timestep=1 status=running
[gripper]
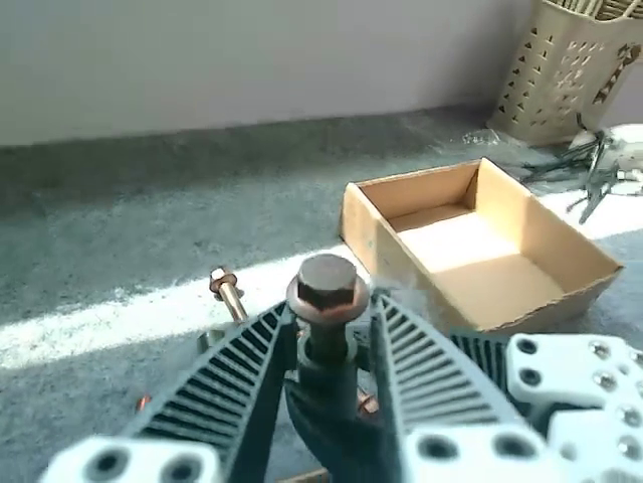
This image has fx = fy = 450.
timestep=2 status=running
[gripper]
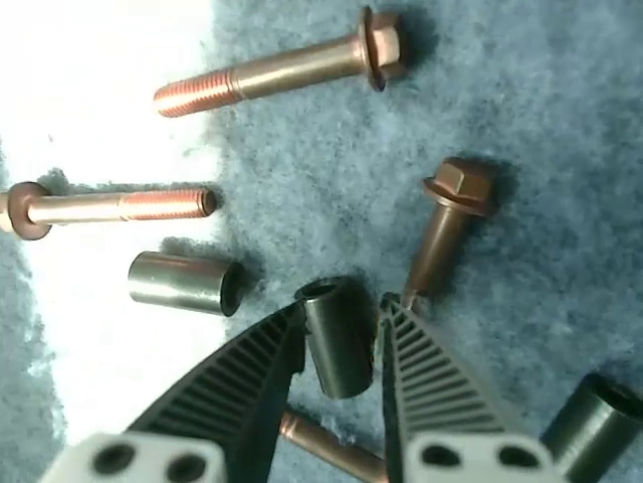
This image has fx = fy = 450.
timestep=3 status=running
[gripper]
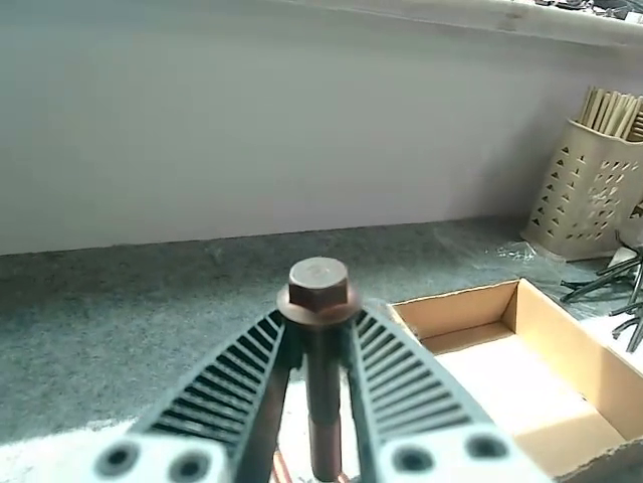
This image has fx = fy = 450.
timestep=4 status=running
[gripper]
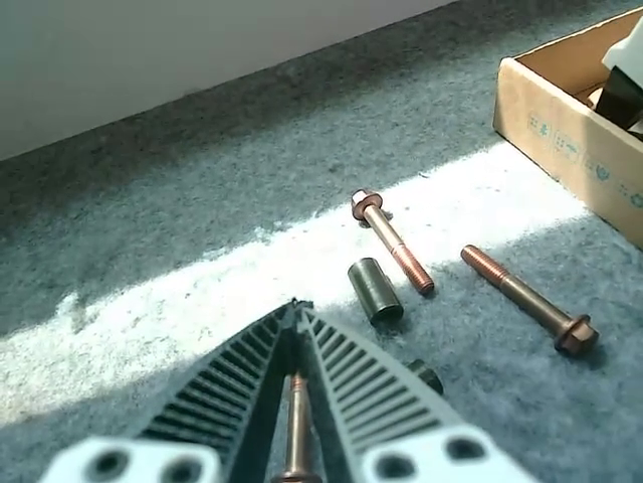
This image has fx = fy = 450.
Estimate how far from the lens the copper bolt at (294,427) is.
19.3 cm
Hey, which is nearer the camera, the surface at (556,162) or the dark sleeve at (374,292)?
the dark sleeve at (374,292)
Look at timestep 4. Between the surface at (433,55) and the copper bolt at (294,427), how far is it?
32.5 cm
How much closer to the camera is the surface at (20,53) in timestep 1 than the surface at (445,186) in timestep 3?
20.4 cm
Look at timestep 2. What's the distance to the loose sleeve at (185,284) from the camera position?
14.1 cm
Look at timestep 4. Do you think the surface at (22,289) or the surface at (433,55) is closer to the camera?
the surface at (22,289)
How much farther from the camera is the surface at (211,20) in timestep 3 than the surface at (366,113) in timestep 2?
25.0 cm
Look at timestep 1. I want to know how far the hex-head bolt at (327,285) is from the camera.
10.9 cm
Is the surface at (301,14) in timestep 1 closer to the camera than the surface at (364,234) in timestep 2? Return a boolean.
false
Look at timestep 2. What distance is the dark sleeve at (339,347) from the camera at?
13.5 cm
